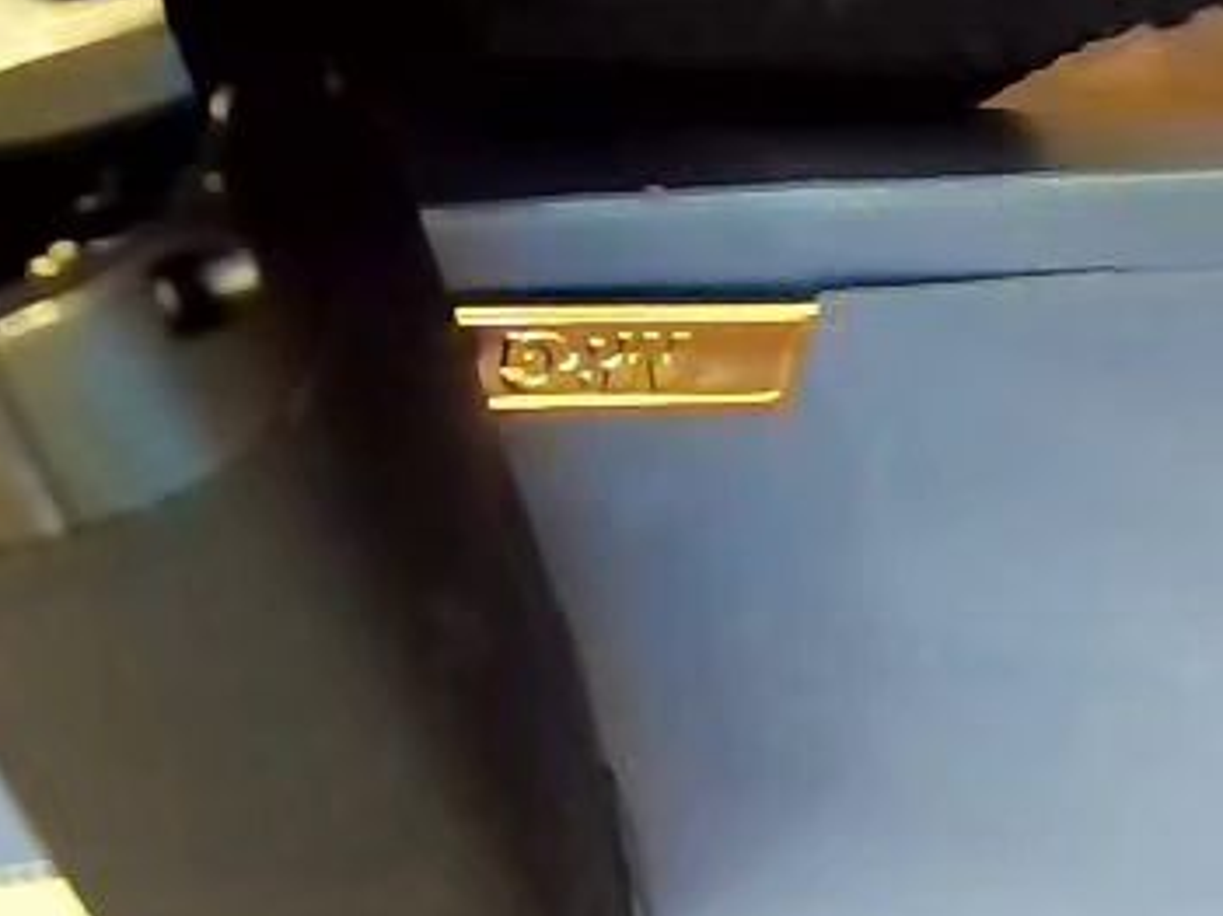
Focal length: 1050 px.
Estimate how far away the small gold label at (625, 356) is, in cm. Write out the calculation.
Physical size ≈ 2.5 cm
Opposite edges: (477, 359), (802, 354)
Size in pixels = √((802 - 477)² + (359 - 354)²) = 325 px
Distance = focal length × physical size / size in pixels = 1050 × 2.5 / 325 = 8.1 cm
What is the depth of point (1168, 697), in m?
0.13
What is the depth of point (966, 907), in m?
0.14
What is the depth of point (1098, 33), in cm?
6.5
